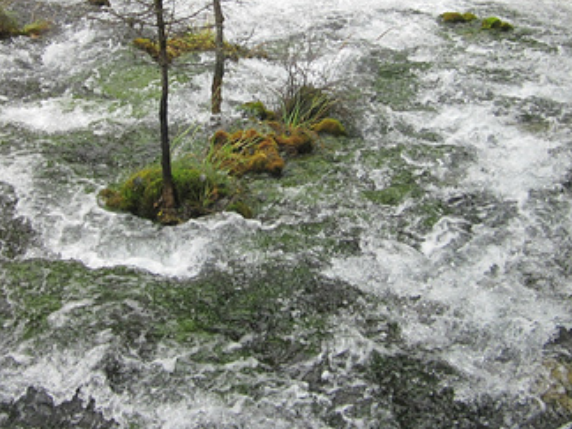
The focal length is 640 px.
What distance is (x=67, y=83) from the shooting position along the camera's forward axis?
30.3 ft

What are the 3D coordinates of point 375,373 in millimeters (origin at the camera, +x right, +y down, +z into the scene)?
(621, 1100, 4672)

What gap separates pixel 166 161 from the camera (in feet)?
20.3

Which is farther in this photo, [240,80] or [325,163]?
[240,80]

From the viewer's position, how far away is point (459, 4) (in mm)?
13123

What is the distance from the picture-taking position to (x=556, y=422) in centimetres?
427

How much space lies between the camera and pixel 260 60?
10.1 meters

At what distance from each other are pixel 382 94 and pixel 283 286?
4.54m

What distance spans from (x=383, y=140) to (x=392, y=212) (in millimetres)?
1684

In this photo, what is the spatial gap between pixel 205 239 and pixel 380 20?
7.54 metres

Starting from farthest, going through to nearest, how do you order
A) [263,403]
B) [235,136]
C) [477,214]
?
[235,136], [477,214], [263,403]

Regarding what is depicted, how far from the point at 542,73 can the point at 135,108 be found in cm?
615

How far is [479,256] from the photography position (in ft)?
19.3

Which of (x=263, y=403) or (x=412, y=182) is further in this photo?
(x=412, y=182)

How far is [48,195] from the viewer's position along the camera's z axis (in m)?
6.60

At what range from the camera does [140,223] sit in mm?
6235

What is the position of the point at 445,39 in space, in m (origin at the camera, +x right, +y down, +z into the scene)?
(2.81, -3.09, 11.11)

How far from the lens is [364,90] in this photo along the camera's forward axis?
924 cm

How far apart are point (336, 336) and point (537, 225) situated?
258 cm

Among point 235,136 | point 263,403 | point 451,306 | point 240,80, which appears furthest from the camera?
point 240,80

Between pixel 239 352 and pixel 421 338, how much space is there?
1.37 meters

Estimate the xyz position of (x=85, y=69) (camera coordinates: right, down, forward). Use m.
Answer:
(-3.11, -2.25, 9.68)

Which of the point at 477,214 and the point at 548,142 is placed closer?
the point at 477,214
